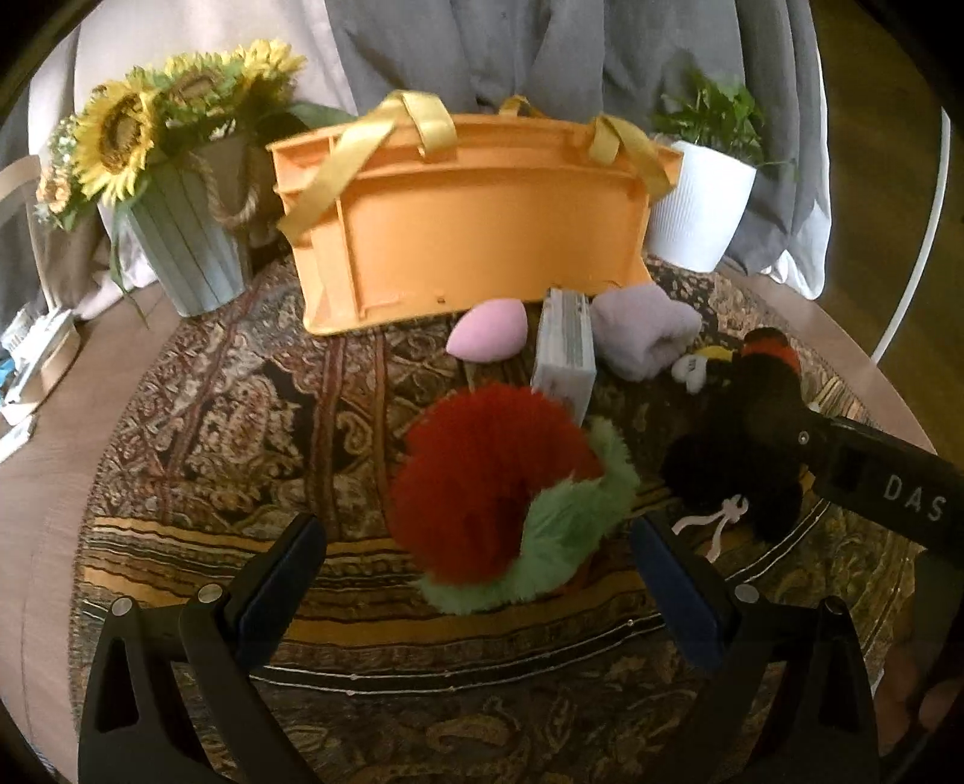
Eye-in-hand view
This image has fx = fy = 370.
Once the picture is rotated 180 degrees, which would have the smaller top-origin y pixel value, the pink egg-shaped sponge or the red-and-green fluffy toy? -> The red-and-green fluffy toy.
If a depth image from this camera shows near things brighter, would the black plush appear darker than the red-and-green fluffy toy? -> Yes.
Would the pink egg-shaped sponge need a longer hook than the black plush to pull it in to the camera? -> Yes.
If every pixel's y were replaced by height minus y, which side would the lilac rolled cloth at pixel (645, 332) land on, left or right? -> Right.
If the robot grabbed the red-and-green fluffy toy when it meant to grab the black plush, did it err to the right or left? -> Left.
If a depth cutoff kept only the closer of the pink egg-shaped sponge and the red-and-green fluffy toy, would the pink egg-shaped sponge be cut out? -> Yes.
